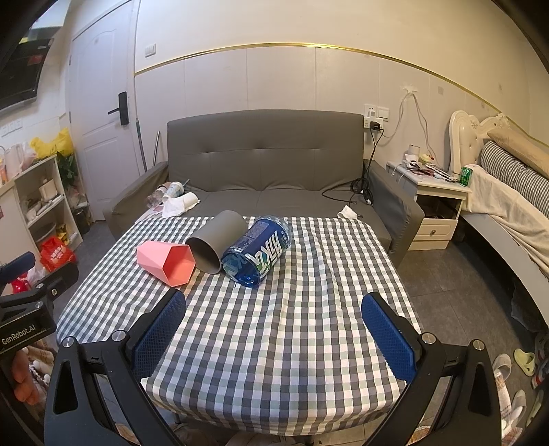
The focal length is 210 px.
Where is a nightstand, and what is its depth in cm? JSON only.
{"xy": [435, 225], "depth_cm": 101.0}
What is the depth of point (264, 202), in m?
1.008
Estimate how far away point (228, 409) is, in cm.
15.0
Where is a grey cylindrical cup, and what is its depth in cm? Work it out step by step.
Position in the image: (205, 251)
Opposite edges: (196, 266), (233, 211)
Span in pixels = √((233 − 196)² + (266 − 211)²) = 66 px
Physical span ≈ 11.2 cm
Distance from the camera = focal length × physical span ÷ span in pixels = 210 × 11.2 ÷ 66 = 35.6 cm
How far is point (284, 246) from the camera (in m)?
0.327
